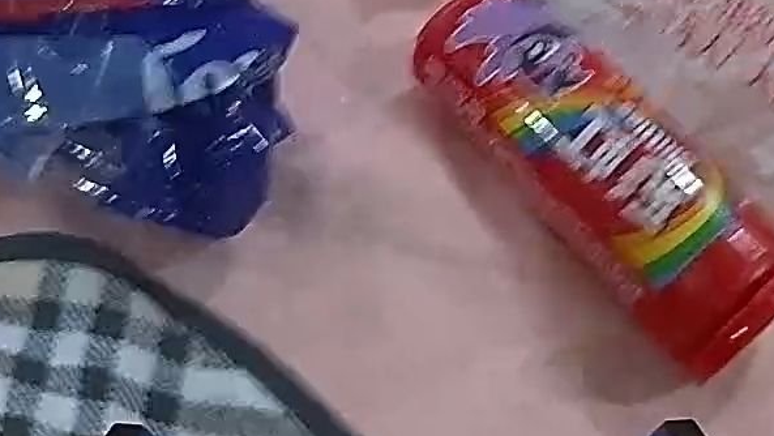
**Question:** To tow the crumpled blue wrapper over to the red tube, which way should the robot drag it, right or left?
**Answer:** Right.

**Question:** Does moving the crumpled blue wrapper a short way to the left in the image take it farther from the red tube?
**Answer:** Yes.

